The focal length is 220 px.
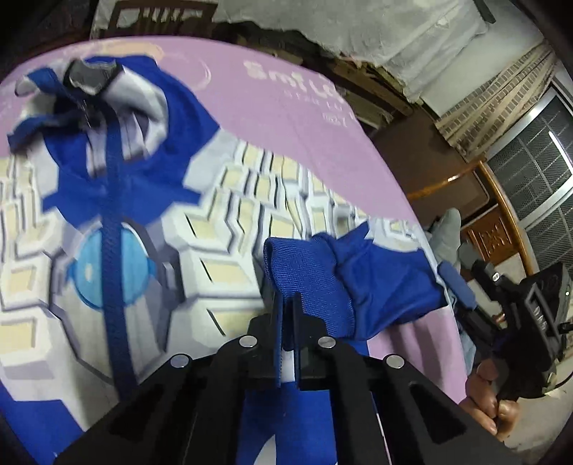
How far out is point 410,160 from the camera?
122.4 centimetres

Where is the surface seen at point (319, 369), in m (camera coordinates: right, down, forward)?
(0.011, 0.044, 0.069)

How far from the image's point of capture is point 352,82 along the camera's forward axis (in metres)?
0.915

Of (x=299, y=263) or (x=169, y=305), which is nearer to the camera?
(x=169, y=305)

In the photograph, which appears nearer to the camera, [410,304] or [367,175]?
[410,304]

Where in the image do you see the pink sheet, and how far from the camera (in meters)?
(286, 114), 0.282 meters

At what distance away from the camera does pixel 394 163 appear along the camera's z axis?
4.349 feet

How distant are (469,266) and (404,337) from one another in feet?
0.351

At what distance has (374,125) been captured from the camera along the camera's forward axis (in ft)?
4.086

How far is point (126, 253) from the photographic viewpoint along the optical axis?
0.337ft

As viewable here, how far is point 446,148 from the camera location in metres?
1.017

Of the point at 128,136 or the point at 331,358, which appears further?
the point at 128,136

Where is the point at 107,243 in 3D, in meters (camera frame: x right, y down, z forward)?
(-0.105, -0.001, 0.097)

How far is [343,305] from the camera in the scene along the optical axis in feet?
0.449

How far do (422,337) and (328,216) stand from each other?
0.603 feet

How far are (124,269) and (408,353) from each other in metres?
0.259

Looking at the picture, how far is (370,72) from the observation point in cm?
85.9

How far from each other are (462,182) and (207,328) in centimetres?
143.4
